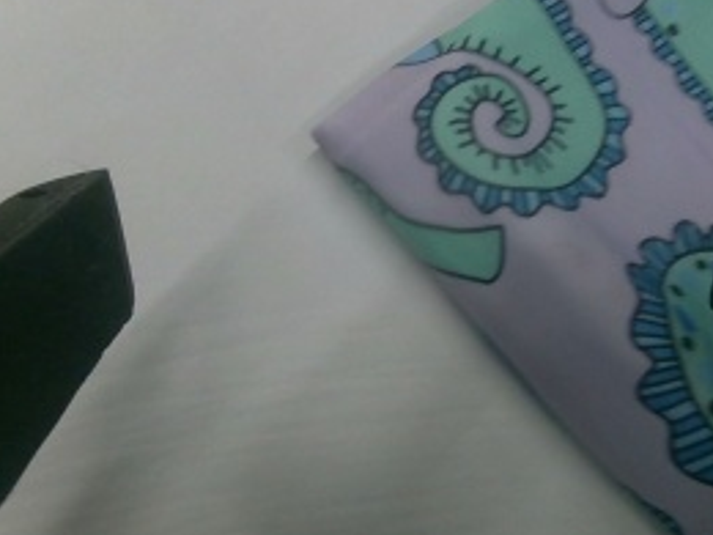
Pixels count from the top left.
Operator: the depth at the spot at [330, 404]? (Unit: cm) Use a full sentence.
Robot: As far as I can tell, the spot at [330, 404] is 11.3 cm from the camera.
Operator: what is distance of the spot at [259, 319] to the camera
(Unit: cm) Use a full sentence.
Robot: The z-distance from the camera to the spot at [259, 319] is 11.8 cm.
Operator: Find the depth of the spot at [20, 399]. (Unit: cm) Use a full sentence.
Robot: In camera coordinates, the spot at [20, 399] has a depth of 6.9 cm.
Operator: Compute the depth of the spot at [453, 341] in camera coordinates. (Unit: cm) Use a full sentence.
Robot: From the lens, the spot at [453, 341] is about 11.8 cm away.
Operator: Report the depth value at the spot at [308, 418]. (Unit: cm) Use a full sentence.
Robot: The distance from the camera to the spot at [308, 418] is 11.3 cm.
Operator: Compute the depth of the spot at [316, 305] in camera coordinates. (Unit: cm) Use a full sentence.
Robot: From where the picture was taken, the spot at [316, 305] is about 11.9 cm away.
